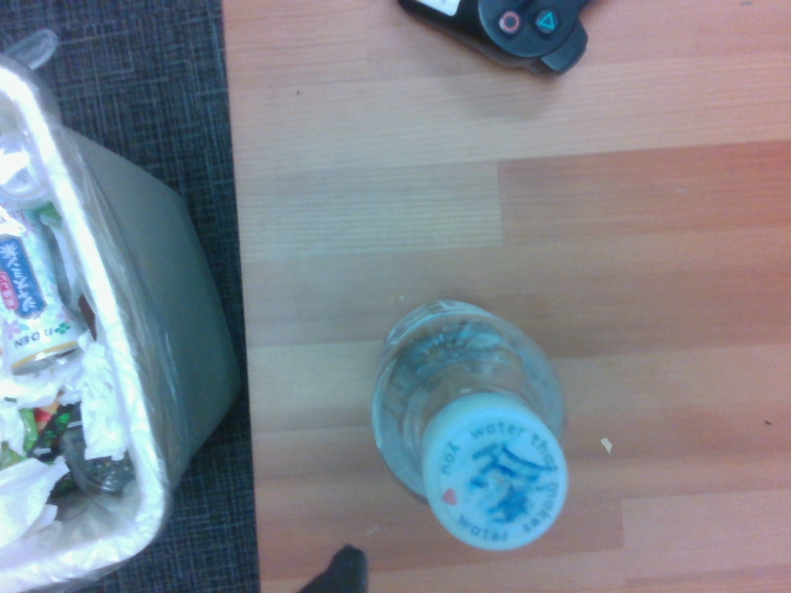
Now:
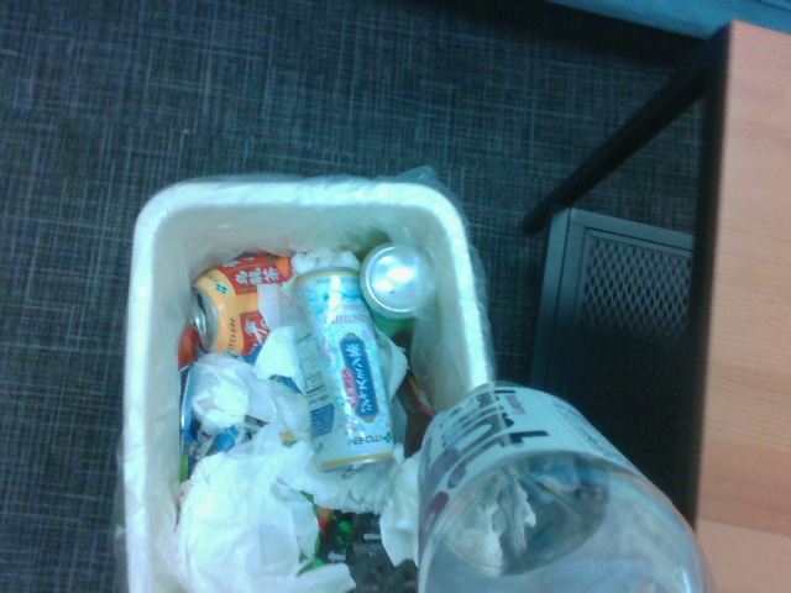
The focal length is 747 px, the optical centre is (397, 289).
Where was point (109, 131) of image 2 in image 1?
out of view
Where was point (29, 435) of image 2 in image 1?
out of view
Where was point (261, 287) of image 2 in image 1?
out of view
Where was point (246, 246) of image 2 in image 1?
out of view
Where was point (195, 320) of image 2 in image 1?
out of view
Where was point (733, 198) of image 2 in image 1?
[238, 43]
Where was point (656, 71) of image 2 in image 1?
out of view
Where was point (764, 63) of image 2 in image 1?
out of view
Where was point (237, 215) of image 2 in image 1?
out of view
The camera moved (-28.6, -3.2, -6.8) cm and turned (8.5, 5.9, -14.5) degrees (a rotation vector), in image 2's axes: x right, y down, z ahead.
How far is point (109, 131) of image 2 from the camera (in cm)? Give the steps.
Same point in image 1: out of view, so can't triangulate
Depth ≈ 92.2 cm
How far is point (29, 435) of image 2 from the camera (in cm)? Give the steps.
Same point in image 1: out of view, so can't triangulate
Depth ≈ 85.0 cm
